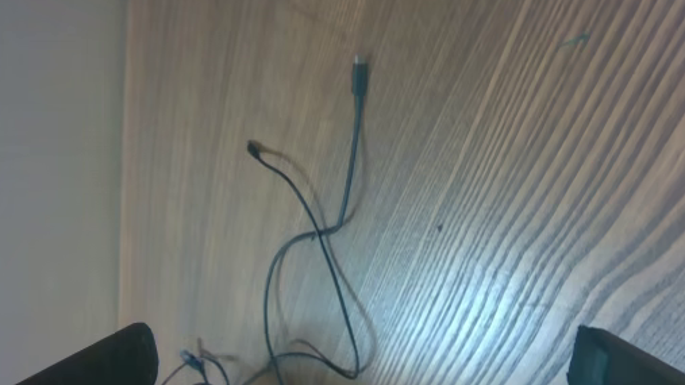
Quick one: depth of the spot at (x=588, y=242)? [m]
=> about 0.261 m
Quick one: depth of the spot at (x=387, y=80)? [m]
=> about 0.336 m
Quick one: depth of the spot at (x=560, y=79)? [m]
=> about 0.253 m
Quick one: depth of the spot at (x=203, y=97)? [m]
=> about 0.507 m
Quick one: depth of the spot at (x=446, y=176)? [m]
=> about 0.317 m
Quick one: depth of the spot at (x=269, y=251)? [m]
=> about 0.480 m
